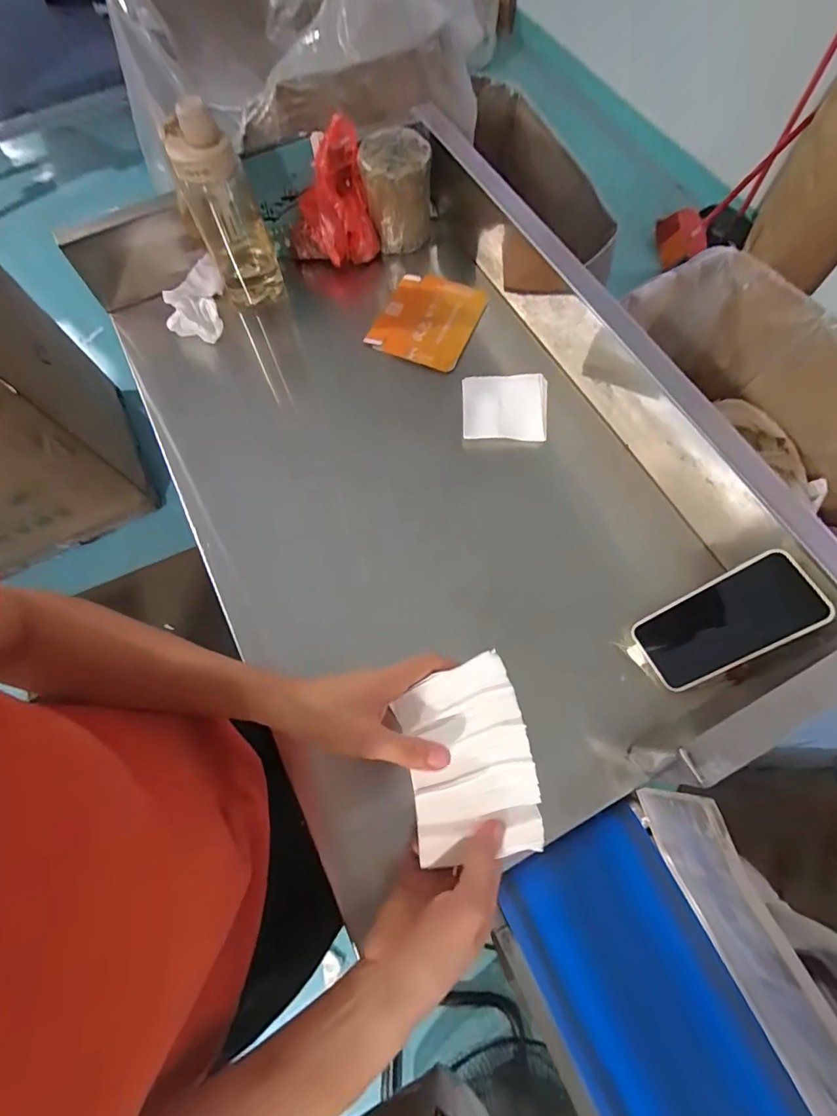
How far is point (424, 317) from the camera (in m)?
0.641
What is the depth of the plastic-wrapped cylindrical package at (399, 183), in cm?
65.9
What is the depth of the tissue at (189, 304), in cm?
64.5
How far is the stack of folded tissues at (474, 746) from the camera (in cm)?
37.9
